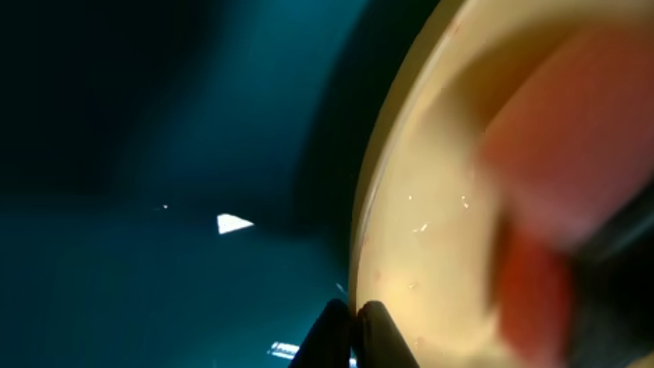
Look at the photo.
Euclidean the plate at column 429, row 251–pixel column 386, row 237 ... 1.4 cm.
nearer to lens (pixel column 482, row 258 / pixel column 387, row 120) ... Pixel column 387, row 120.
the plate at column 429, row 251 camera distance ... 11.3 cm.
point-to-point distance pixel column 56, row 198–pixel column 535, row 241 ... 10.3 cm.
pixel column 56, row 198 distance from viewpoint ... 8.5 cm.
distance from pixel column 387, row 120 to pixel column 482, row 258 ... 5.1 cm.
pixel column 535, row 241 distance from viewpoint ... 10.7 cm.
